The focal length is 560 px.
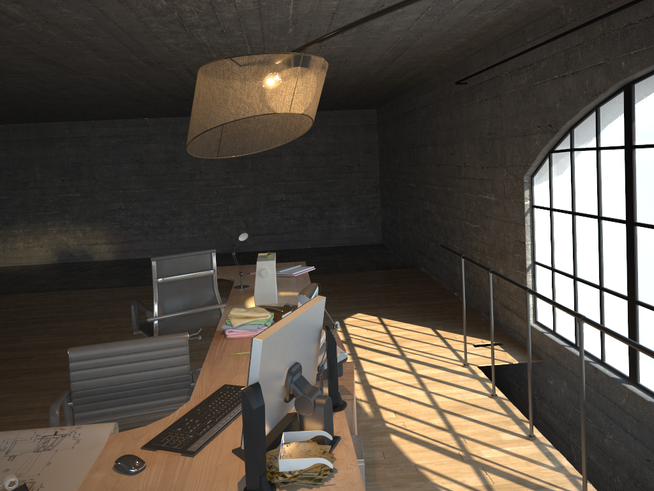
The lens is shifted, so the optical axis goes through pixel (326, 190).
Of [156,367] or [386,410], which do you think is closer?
[156,367]

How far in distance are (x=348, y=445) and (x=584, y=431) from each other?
4.69 feet

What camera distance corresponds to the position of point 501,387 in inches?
201

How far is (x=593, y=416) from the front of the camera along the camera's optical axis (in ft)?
11.8

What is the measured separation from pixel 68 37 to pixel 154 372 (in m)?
2.60

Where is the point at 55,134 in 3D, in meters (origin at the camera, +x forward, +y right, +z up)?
(10.34, -4.98, 1.03)

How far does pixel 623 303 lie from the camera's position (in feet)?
59.0

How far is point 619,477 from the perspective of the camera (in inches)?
131

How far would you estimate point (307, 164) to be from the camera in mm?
10755

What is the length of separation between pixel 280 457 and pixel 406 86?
21.3 feet

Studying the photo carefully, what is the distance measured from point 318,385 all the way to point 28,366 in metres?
3.58

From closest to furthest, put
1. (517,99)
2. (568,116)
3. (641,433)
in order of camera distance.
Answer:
1. (641,433)
2. (568,116)
3. (517,99)

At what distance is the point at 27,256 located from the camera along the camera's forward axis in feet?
34.1

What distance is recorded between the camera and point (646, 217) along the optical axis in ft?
60.0

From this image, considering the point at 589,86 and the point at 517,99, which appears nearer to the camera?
the point at 589,86

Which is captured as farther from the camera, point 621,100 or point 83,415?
point 621,100

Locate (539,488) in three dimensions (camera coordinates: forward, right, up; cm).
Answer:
(264, 99, -139)

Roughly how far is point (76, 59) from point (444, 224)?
4261mm

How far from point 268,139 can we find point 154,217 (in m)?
9.17

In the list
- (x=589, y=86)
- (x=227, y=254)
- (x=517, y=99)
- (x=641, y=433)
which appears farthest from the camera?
(x=227, y=254)

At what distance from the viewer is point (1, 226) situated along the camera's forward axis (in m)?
10.3

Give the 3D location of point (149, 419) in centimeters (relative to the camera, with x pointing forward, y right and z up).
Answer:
(242, -76, -98)

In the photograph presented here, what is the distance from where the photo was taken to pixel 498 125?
192 inches
